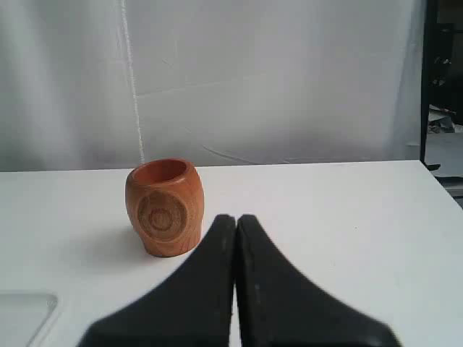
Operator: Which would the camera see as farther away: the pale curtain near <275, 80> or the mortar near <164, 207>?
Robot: pale curtain
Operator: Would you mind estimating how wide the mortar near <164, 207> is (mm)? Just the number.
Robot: 101
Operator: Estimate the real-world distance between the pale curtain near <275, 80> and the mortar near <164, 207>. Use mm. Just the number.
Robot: 440
